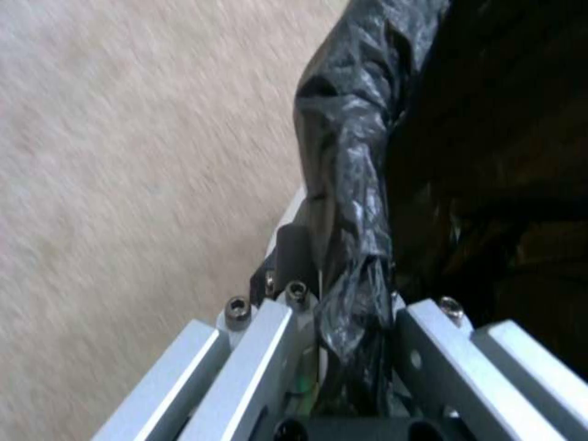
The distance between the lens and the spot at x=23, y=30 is 32 cm.
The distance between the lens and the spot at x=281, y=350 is 8 cm.
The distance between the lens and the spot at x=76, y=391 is 26 cm.
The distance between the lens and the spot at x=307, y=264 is 11 cm.
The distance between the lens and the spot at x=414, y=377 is 8 cm.
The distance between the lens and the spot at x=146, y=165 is 32 cm.
